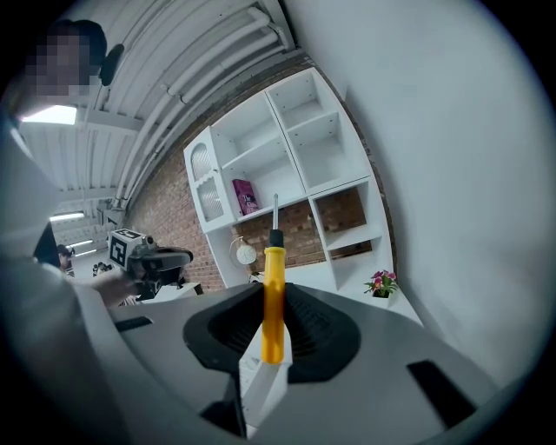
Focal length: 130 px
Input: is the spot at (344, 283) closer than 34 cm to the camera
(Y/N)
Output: N.
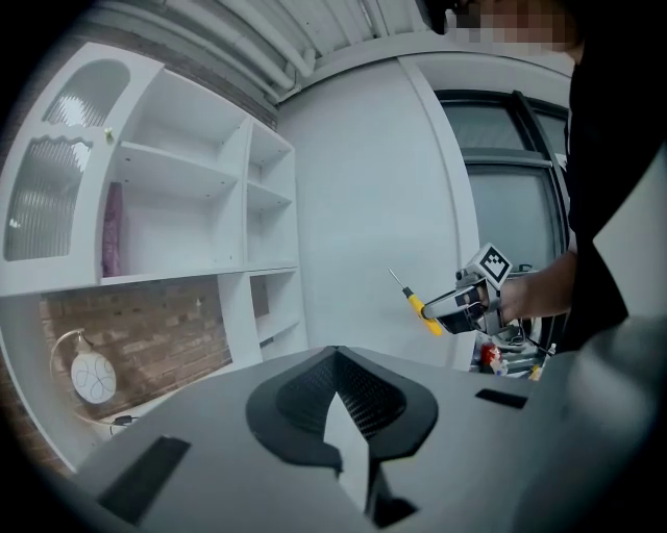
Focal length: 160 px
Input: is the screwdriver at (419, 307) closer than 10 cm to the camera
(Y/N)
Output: N.
